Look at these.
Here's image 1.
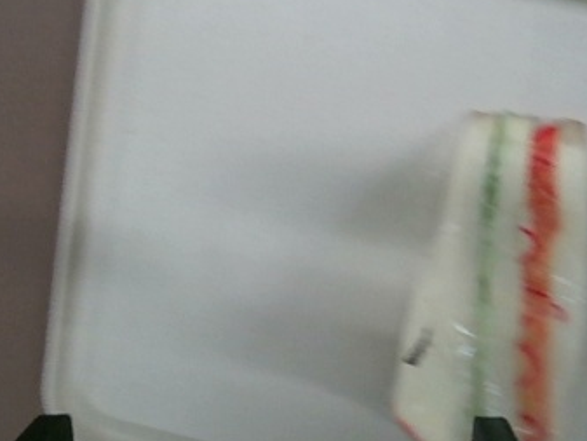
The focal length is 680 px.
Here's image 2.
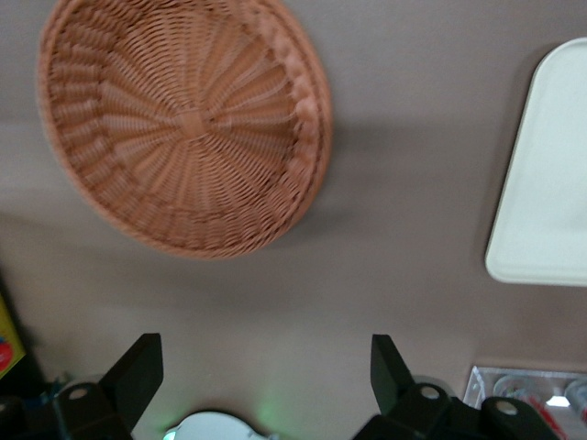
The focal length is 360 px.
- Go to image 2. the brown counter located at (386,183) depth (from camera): 408 millimetres
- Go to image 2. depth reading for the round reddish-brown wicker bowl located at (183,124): 387 millimetres
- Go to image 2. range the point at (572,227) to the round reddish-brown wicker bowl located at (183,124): 456 millimetres
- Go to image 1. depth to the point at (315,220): 305 millimetres
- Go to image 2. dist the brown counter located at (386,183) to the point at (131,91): 296 millimetres
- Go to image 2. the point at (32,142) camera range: 428 millimetres
